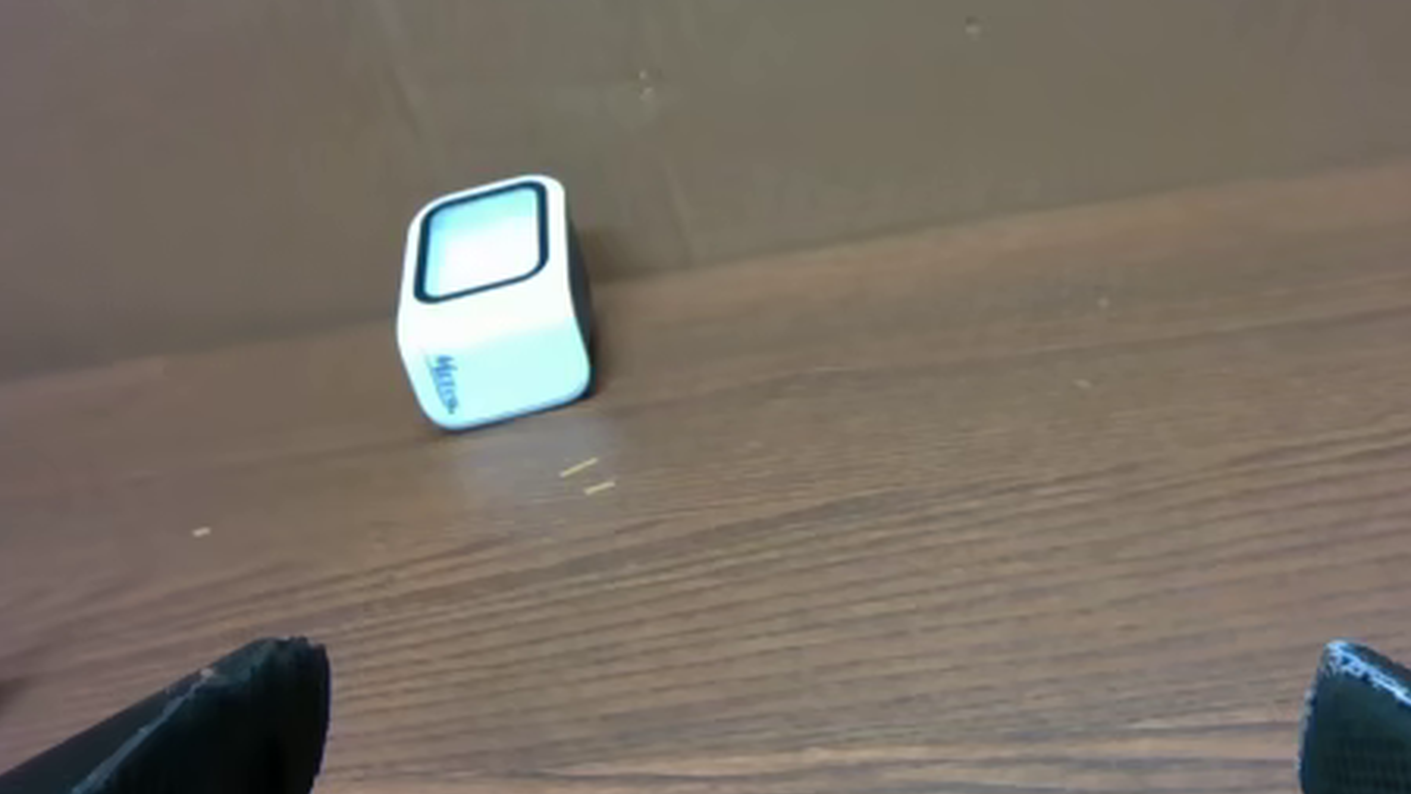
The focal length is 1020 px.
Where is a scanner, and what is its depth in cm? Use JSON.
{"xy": [493, 302], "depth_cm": 50.4}
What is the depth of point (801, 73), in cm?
58.5
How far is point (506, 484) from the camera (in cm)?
46.9
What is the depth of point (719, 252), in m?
0.65
